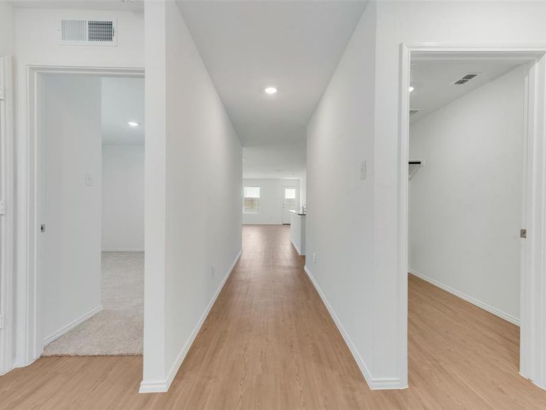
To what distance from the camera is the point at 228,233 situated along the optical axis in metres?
4.41

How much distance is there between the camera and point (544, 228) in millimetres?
1679

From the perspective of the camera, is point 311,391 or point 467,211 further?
point 467,211

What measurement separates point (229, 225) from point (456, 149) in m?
3.39

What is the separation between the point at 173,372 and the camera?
1750mm

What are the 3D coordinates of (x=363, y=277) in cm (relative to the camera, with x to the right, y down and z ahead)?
(62, 50, 186)

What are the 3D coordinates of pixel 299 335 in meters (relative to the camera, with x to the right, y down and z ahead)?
(0.23, 1.13, 2.35)

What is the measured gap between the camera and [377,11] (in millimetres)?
1655

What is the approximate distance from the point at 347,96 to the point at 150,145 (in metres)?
1.62

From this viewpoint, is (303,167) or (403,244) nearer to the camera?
(403,244)

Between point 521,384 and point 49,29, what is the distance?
13.0 ft

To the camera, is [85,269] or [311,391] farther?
[85,269]

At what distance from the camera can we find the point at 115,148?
635 centimetres

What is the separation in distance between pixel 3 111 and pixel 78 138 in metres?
0.67

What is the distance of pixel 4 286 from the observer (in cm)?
177

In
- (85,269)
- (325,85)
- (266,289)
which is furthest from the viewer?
(266,289)

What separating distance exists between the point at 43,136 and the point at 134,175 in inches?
183

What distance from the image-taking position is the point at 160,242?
162 cm

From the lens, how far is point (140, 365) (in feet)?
6.17

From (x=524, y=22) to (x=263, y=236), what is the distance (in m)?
8.36

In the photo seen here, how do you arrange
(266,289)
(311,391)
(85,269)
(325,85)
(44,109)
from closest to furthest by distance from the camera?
(311,391) < (44,109) < (85,269) < (325,85) < (266,289)

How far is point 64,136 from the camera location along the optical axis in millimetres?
2288

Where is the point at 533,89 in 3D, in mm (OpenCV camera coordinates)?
(1657, -732, 1736)
